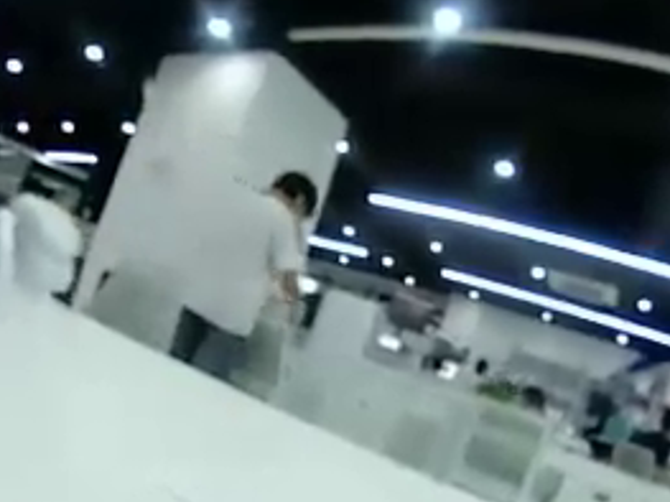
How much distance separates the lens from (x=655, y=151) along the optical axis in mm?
3319

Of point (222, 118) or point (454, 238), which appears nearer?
point (222, 118)

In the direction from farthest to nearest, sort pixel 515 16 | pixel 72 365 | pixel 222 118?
pixel 222 118 > pixel 515 16 > pixel 72 365

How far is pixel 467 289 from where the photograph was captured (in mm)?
5118

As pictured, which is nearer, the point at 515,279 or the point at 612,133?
the point at 612,133

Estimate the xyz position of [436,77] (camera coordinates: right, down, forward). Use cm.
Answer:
(70.1, -112.3, 336.3)

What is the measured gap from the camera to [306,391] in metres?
1.51

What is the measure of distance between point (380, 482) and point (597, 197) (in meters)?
4.14

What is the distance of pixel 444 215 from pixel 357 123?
123.7 centimetres

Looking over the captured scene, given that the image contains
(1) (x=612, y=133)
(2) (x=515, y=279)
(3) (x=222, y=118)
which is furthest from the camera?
(2) (x=515, y=279)

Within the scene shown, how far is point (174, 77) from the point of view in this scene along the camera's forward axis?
10.423 ft

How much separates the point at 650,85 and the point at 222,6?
2617 mm

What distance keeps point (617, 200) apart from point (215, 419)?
13.974ft

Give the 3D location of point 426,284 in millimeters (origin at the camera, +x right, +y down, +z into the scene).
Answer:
(896, 309, 5171)

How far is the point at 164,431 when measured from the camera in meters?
0.60

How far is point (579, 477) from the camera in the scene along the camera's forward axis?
193.0 cm

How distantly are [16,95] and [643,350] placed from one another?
6486 mm

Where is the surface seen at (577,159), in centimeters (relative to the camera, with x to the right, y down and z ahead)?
(186.6, -70.7, 376.7)

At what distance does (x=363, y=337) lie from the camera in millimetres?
2697

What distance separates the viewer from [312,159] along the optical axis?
3.37m

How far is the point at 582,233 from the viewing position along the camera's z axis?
4.75m

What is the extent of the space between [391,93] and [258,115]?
1.16 metres

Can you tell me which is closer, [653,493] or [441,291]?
[653,493]
